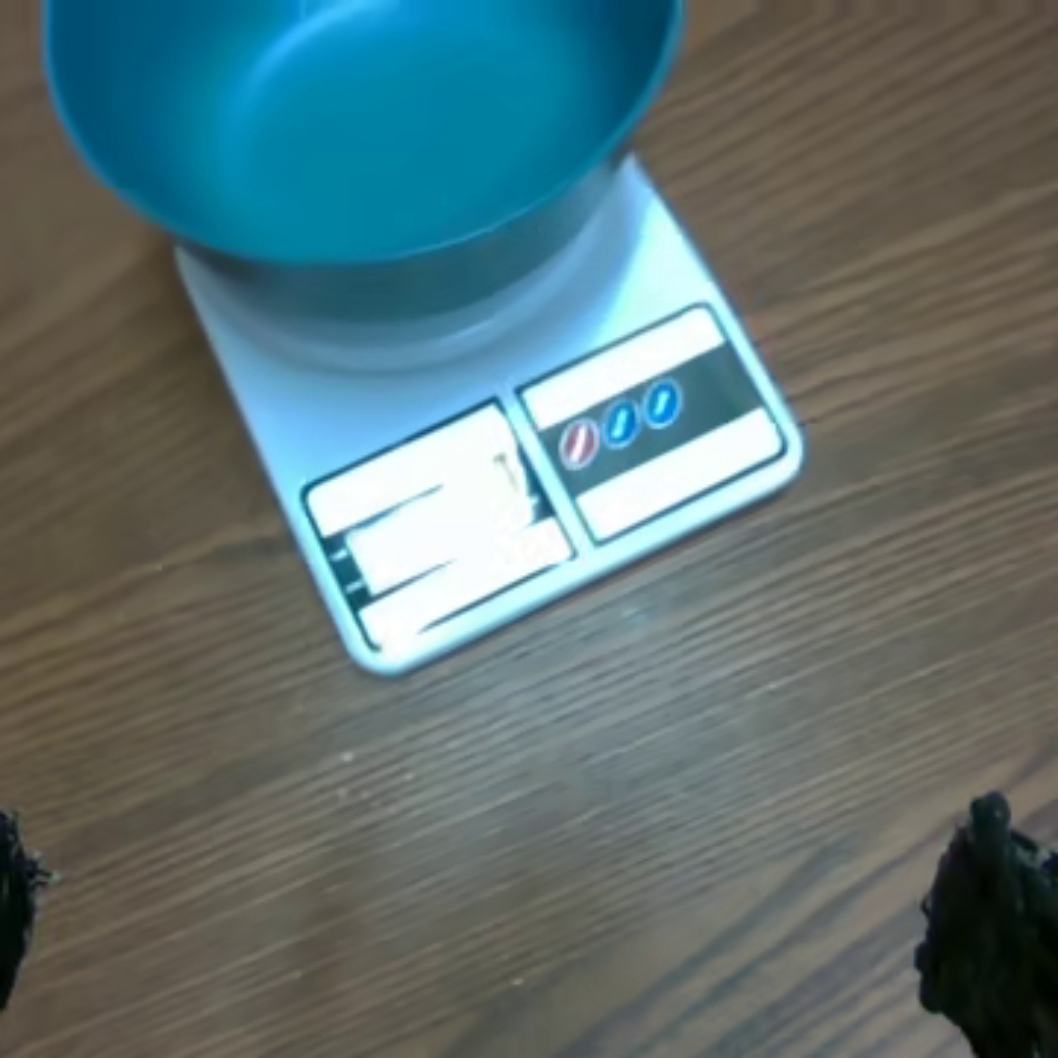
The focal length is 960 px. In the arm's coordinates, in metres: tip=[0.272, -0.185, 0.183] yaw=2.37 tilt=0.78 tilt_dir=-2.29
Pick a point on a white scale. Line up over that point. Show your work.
White scale: at (504, 442)
Going straight down, the gripper lands at: (523, 857)
Error right in the picture: about -0.005 m
Error up in the picture: about 0.120 m
Picture right, in the arm's axes = (cos(yaw), sin(yaw)) = (cos(2.37), sin(2.37)) = (-0.717, 0.697)
Picture up, in the arm's axes = (-sin(yaw), cos(yaw)) = (-0.697, -0.717)
Move = error right * picture right + error up * picture up = -0.005 * (-0.717, 0.697) + 0.120 * (-0.697, -0.717) = (-0.080, -0.090) m
Goal = tip + move = (0.272, -0.185) + (-0.080, -0.090) = (0.192, -0.275) m
Length of the move = sqrt((-0.080)^2 + (-0.090)^2) = 0.120 m
Lined up already (within 0.02 m)? 0.120 >= 0.02, so no
